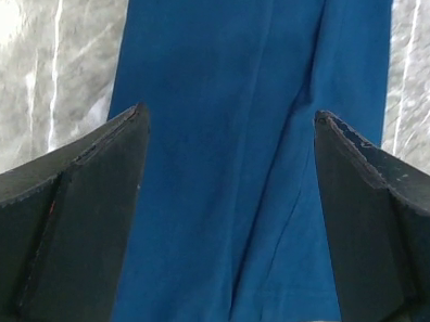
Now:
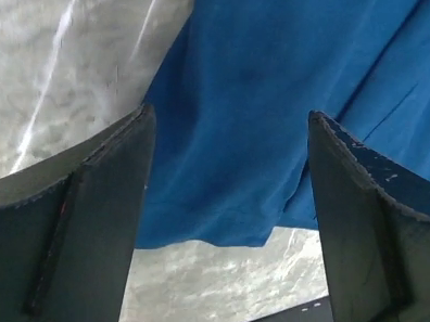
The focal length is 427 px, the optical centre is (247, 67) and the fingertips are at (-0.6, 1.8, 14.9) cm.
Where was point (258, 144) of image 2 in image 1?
[187, 272]
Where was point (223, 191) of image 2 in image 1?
[168, 317]
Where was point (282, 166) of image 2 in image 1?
[210, 286]
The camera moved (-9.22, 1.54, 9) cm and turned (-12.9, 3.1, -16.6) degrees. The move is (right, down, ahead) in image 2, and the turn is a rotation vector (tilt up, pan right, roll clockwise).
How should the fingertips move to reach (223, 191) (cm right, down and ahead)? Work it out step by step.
Same point in image 1: (168, 317)
Lens distortion: small
Without the rotation = (168, 317) rotated by (12.9, -3.1, 16.6) degrees = (102, 173)
Disparity in x = 102 - 223 = -121 px
Pixels from centre = 102 - 247 = -145 px
Depth = (focal length · move right - pixels from centre · move ahead) / disparity = (427 · (-9.22) - (-145) · 9) / (-121) = (-3936.94 - (-1305)) / (-121) = -2631.94 / (-121) = 21.8 cm
Right of the camera = (x - centre x) · depth / focal length = (223 - 247) · 21.8 / 427 = -1.2 cm
Down from the camera = (y - centre y) · depth / focal length = (191 - 67) · 21.8 / 427 = 6.3 cm
Offset = (right, down, depth) - fingertips = (-1.2, 6.3, 21.8) - (-0.6, 1.8, 14.9) = (-0.6, 4.5, 6.9) cm
Between the fingers? no
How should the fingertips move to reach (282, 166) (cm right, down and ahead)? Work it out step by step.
Same point in image 1: (210, 286)
Lens distortion: small
Without the rotation = (210, 286) rotated by (12.9, -3.1, 16.6) degrees = (147, 157)
Disparity in x = 147 - 282 = -135 px
Pixels from centre = 147 - 247 = -100 px
Depth = (focal length · move right - pixels from centre · move ahead) / disparity = (427 · (-9.22) - (-100) · 9) / (-135) = (-3936.94 - (-900)) / (-135) = -3036.94 / (-135) = 22.5 cm
Right of the camera = (x - centre x) · depth / focal length = (282 - 247) · 22.5 / 427 = 1.8 cm
Down from the camera = (y - centre y) · depth / focal length = (166 - 67) · 22.5 / 427 = 5.2 cm
Offset = (right, down, depth) - fingertips = (1.8, 5.2, 22.5) - (-0.6, 1.8, 14.9) = (2.4, 3.4, 7.6) cm
Between the fingers? no
